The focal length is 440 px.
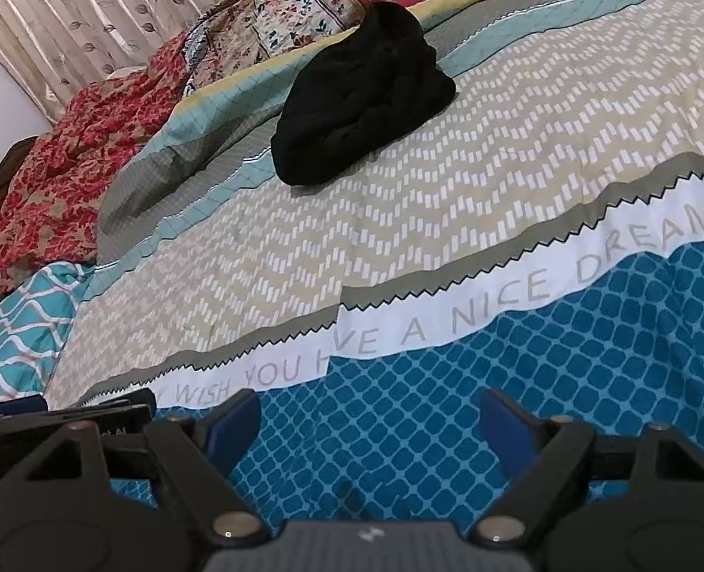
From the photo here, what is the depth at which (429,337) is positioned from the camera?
24.9 cm

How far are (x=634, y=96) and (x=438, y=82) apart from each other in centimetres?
20.2

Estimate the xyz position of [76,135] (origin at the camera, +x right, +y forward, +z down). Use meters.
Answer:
(-0.751, 1.002, -0.407)

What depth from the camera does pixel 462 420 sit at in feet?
0.643

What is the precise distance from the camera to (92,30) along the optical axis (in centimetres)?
113.8

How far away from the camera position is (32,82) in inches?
47.86

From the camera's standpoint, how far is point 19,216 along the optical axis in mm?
927

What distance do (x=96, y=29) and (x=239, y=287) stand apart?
1.350 metres

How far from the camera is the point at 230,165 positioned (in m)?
0.693

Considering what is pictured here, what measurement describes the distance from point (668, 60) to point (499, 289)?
24.1cm

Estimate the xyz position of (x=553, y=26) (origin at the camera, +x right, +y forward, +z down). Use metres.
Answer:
(0.209, 0.381, -0.276)

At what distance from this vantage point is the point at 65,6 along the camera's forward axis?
105.6cm

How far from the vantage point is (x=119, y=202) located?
2.768ft

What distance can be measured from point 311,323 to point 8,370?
689 mm

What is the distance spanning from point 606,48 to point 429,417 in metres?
0.346

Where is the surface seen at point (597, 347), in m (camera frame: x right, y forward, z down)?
(0.109, 0.177, 0.027)

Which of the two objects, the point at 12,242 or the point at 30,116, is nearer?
the point at 12,242

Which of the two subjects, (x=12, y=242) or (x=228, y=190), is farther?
(x=12, y=242)

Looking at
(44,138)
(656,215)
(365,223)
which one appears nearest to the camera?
(656,215)

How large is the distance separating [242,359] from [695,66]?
0.419 m

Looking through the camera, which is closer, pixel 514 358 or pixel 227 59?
pixel 514 358

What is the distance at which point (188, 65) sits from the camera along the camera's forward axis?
0.915m

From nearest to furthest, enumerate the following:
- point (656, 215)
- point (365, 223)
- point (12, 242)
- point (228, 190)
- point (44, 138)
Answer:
point (656, 215) → point (365, 223) → point (228, 190) → point (12, 242) → point (44, 138)
